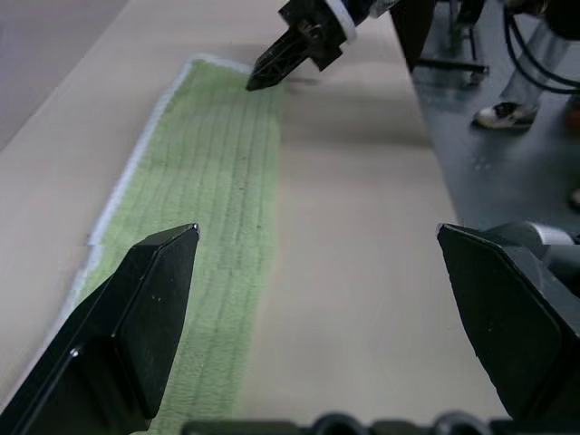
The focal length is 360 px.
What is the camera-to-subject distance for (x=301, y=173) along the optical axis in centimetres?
28.6

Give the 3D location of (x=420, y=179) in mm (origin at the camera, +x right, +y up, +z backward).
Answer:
(105, 31, -282)

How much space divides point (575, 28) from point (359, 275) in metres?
0.285

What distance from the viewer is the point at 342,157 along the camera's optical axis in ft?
0.979

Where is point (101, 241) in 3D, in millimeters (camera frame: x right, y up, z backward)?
(-128, -15, -243)

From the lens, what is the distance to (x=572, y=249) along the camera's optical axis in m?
0.342

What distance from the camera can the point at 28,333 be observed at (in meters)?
0.206

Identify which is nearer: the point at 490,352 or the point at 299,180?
the point at 490,352

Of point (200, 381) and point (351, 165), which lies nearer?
point (200, 381)

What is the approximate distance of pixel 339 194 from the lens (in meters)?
0.272

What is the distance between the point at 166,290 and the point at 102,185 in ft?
0.773

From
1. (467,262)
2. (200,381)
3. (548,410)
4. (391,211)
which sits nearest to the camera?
(548,410)

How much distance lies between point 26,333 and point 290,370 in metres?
0.155

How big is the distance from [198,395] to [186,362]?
19mm

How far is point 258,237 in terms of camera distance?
24.6 cm

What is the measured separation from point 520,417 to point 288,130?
0.923 ft

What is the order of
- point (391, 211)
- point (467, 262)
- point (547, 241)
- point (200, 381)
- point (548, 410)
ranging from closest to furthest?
point (548, 410) < point (467, 262) < point (200, 381) < point (391, 211) < point (547, 241)

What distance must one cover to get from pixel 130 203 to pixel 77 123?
0.132 metres

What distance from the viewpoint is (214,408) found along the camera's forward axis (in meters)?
0.180

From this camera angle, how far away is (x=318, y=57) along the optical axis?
0.336 m

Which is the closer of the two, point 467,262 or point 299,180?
point 467,262

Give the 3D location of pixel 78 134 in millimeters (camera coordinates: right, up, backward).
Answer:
(-190, 77, -321)

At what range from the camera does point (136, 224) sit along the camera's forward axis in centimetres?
25.2
